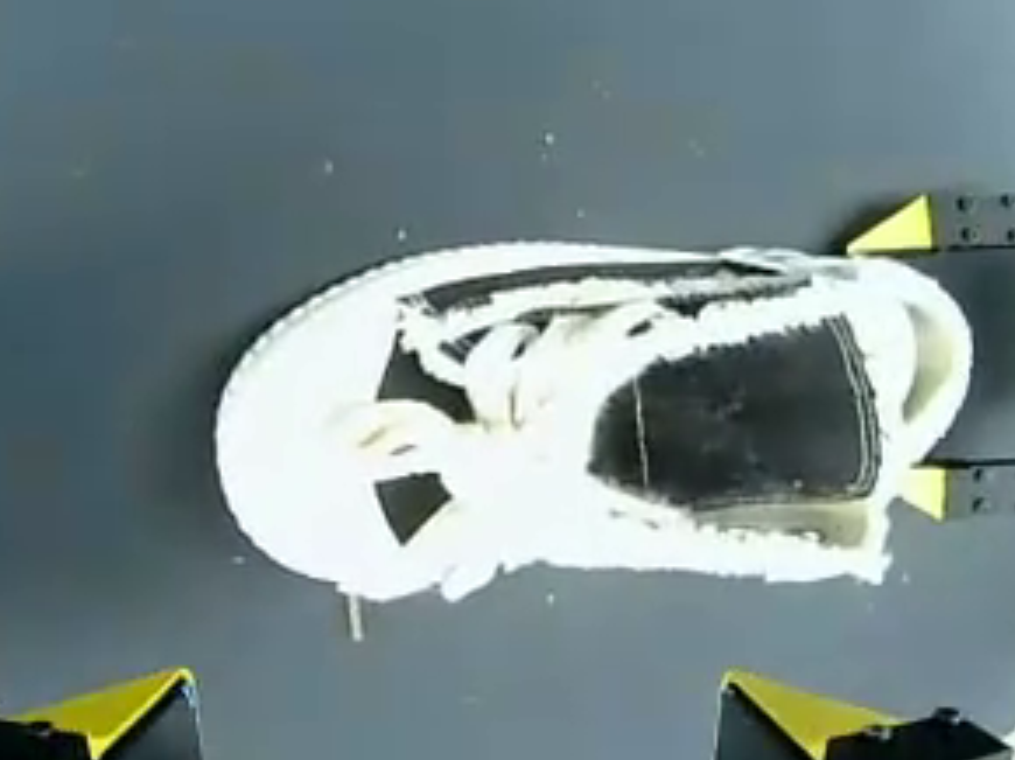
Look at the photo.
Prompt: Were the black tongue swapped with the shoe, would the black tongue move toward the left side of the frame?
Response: yes

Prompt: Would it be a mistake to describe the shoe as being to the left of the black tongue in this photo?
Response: no

